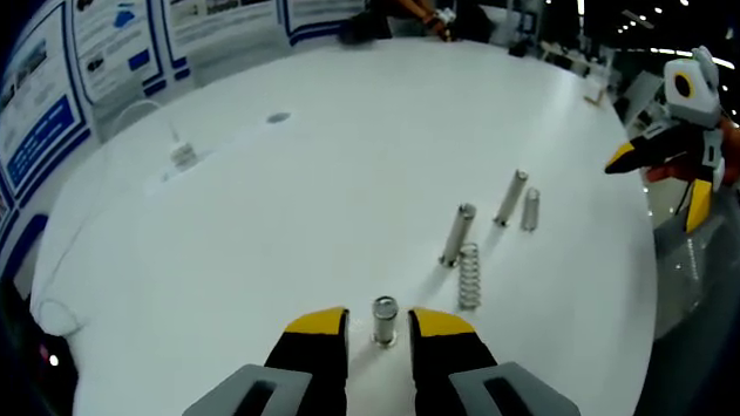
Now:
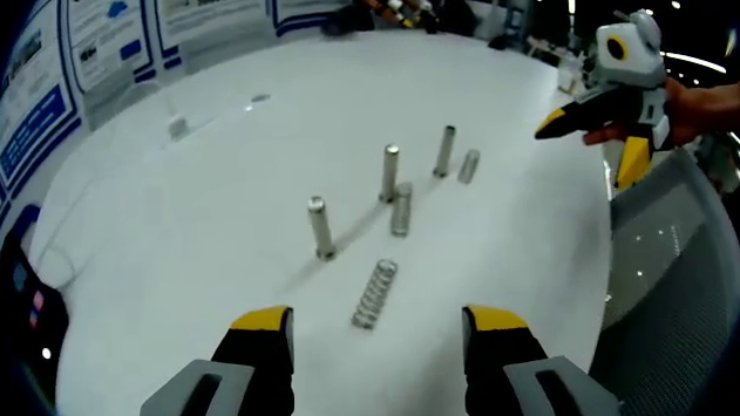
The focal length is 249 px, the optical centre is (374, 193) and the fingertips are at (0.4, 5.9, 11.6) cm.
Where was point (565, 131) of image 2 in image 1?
[632, 167]
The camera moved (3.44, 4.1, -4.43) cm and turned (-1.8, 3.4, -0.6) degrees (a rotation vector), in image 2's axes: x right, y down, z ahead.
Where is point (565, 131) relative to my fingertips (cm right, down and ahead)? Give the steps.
Same point in image 1: (632, 167)
Lens distortion: too large to triangulate
Estimated depth ~ 21.3 cm
Right of the camera ~ 21.6 cm
Down from the camera ~ -7.0 cm
From the fingertips = (right, down, depth) - fingertips = (21.6, -7.0, 21.3) - (0.4, 5.9, 11.6) = (21.2, -12.9, 9.7) cm
Is that point where the fingertips would close? no
